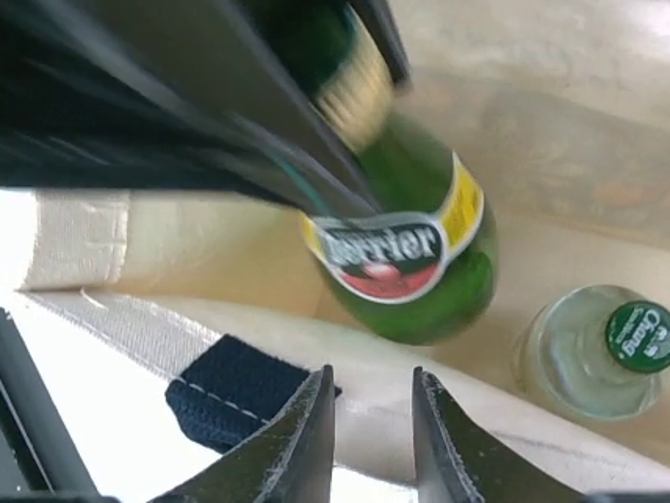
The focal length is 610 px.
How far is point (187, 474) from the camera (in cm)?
40.2
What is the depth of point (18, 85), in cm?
9.2
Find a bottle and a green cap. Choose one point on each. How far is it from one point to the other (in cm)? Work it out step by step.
Bottle: pixel (594, 356), depth: about 24.2 cm
Green cap: pixel (642, 329), depth: about 22.3 cm
Gap in the image plane: about 1.6 cm
Depth gap = 24.2 - 22.3 = 1.9 cm
Total distance = sqrt(gap in the image plane^2 + depth gap^2) = sqrt(1.6^2 + 1.9^2) = 2.5 cm
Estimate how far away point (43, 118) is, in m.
0.099
